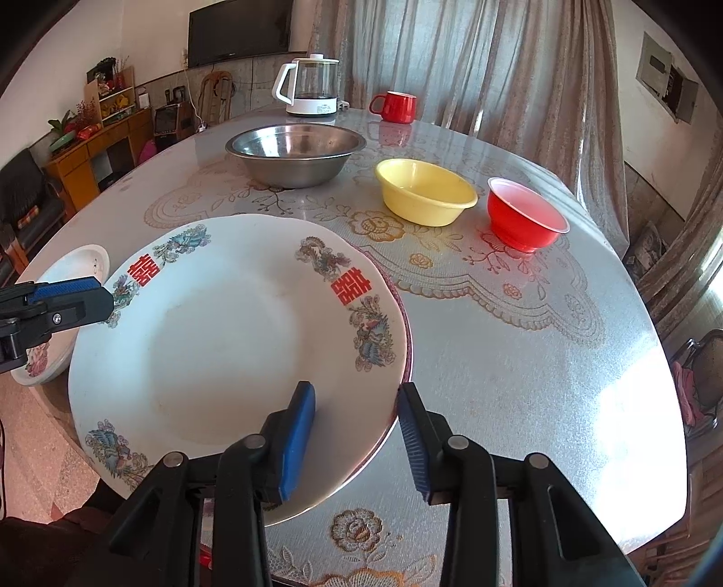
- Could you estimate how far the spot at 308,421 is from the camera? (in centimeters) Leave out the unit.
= 10.3
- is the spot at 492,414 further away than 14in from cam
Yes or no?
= No
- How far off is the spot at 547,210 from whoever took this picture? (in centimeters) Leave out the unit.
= 28.3
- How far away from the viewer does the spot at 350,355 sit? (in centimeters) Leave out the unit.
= 14.3
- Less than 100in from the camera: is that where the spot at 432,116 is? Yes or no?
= Yes
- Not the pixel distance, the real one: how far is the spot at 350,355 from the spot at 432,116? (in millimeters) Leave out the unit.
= 1897
